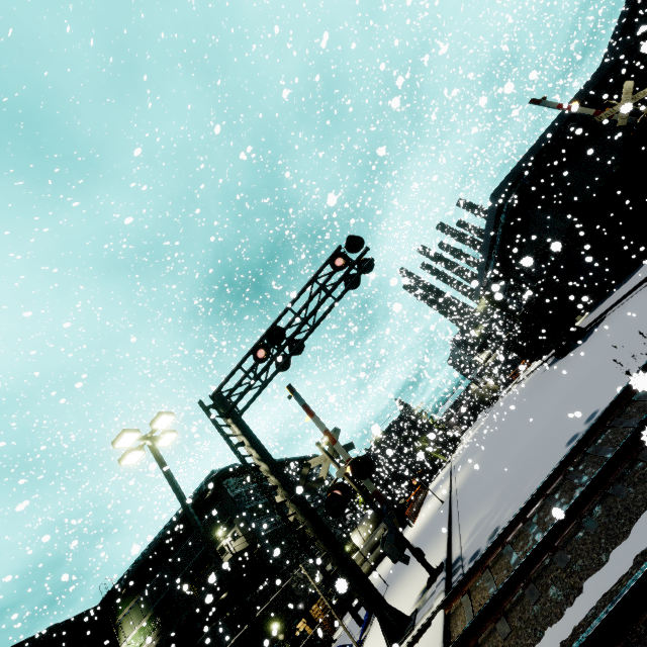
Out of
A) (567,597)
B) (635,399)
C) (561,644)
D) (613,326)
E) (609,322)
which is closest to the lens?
(561,644)

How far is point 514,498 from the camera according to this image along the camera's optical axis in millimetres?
9430

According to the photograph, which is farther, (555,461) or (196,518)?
(196,518)

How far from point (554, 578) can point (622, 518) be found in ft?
4.22

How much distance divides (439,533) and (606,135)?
3002cm

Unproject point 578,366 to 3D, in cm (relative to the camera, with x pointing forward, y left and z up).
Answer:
(1605, -1266, -213)

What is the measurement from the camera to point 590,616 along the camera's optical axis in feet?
12.0

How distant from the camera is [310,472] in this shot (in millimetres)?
45156

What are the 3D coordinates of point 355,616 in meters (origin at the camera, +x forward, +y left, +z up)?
(8.16, -0.80, -7.39)

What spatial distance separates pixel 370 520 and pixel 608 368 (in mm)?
31919

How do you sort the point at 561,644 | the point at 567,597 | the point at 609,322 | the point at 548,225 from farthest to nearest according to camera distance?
the point at 548,225 → the point at 609,322 → the point at 567,597 → the point at 561,644

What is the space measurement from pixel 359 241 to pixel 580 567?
30.8 feet

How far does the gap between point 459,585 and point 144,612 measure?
33.9 meters

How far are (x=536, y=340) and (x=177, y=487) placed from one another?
2623cm

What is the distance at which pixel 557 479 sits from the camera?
22.7ft

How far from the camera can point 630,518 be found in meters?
4.30

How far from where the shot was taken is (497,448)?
1942 cm

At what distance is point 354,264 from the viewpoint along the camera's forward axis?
1130 centimetres

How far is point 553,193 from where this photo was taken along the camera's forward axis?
24172mm

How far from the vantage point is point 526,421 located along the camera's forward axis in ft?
58.2

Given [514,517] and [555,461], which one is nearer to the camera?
[514,517]

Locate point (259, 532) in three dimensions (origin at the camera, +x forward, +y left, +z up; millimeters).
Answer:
(26812, 5321, -17302)

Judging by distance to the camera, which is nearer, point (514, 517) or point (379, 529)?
point (514, 517)
